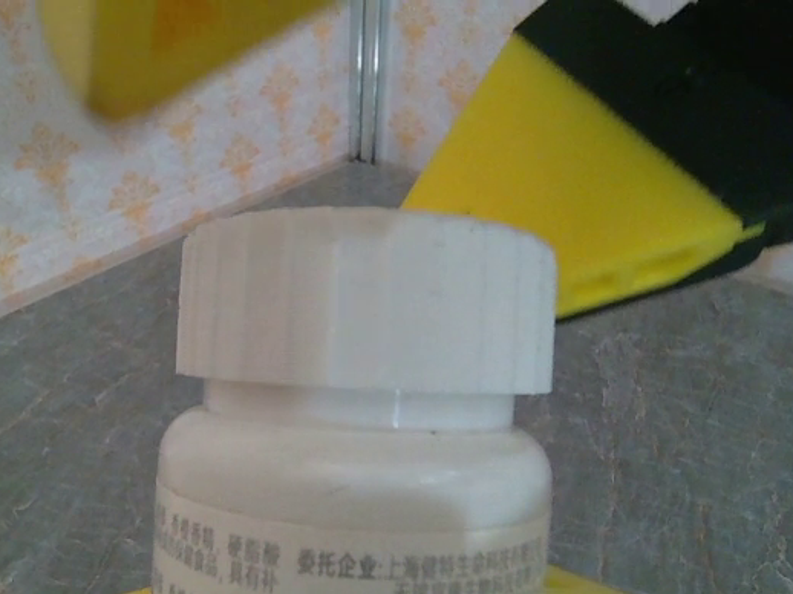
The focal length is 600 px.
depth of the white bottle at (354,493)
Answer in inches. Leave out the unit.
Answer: 2.0
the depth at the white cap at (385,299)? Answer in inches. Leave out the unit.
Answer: 2.0
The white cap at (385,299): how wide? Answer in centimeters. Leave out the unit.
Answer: 1.5
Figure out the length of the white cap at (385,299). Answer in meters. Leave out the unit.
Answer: 0.038
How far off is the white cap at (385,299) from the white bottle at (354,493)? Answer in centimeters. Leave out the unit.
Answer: 1.6
